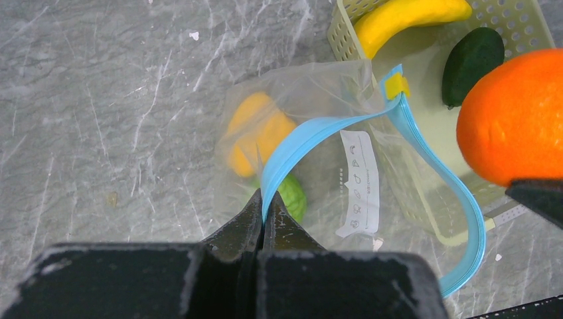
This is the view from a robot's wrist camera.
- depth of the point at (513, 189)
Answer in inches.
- It's 5.8 in away.
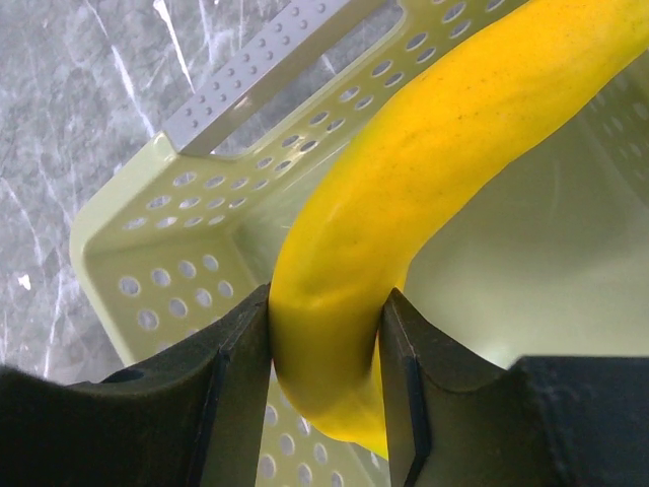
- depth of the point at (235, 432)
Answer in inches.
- It's 3.6 in away.
